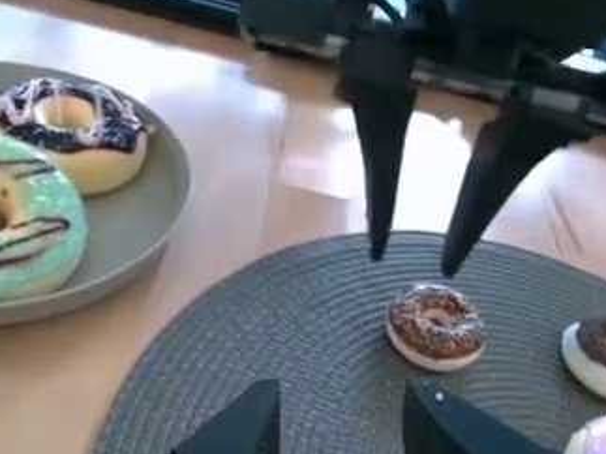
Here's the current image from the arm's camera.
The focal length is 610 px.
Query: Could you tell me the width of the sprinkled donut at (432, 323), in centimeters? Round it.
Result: 5
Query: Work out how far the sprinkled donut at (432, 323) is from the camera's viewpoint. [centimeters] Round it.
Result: 28
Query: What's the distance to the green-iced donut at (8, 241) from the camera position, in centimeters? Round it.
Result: 24
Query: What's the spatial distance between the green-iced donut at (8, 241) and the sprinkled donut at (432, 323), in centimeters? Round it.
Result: 19
